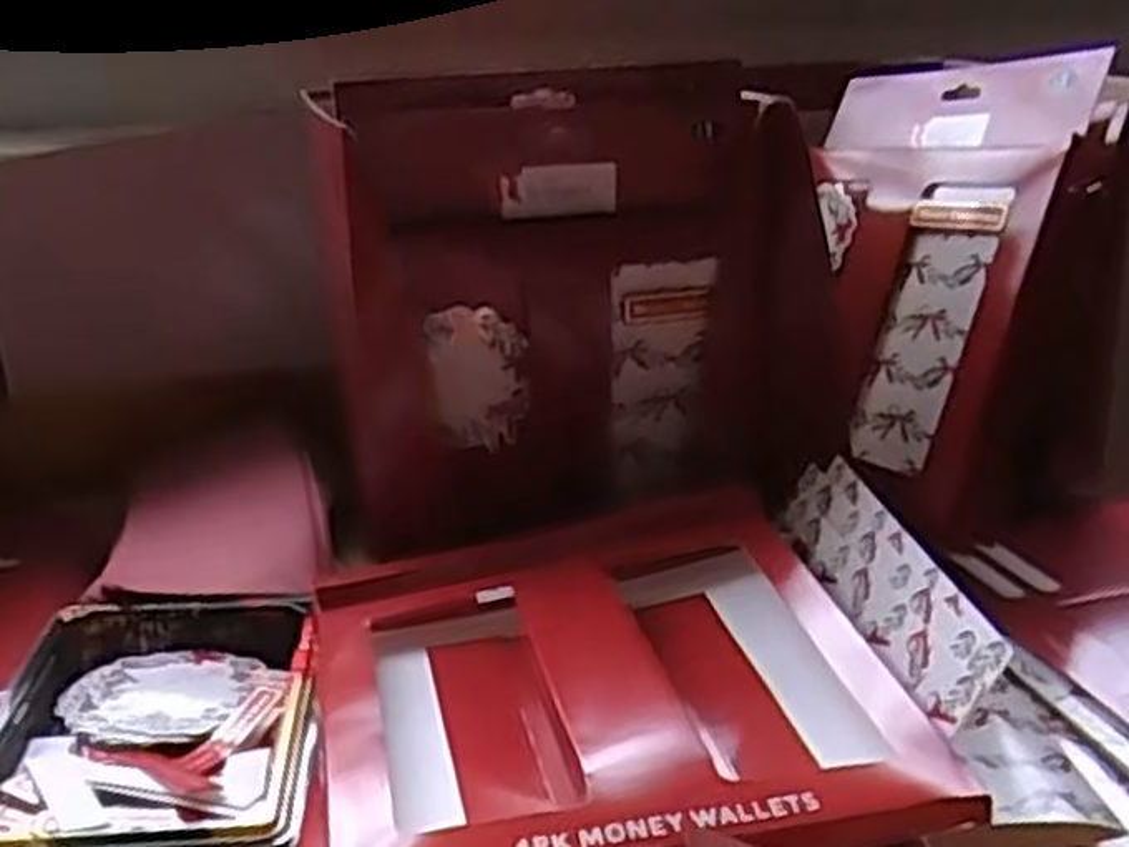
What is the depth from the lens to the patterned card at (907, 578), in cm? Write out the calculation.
Opposite edges: (796, 487), (983, 695)
Real size across the view: about 10.9 cm
Size in pixels = sqrt((983 - 796)^2 + (695 - 487)^2) = 280 px
Focal length: about 1190 px
Depth = focal length * real size / size in pixels = 1190 * 10.9 / 280 = 46.3 cm
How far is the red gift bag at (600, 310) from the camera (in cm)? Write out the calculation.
Opposite edges: (318, 93), (815, 93)
Real size across the view: about 24.1 cm
Size in pixels = 815 - 318 = 497 px
Depth = focal length * real size / size in pixels = 1190 * 24.1 / 497 = 57.7 cm
